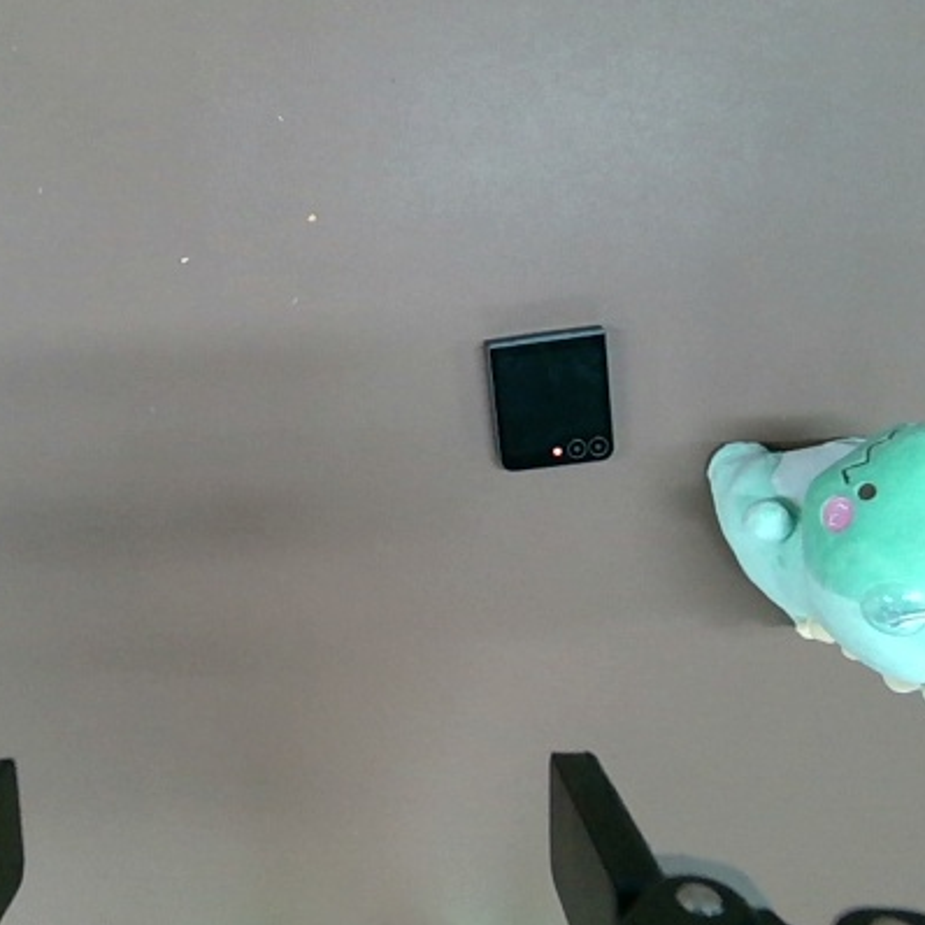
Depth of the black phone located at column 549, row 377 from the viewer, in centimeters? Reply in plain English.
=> The camera sees the black phone located at column 549, row 377 at a depth of 55.1 centimeters.
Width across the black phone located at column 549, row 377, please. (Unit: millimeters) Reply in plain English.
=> Side to side, the width of the black phone located at column 549, row 377 is about 69 millimeters.
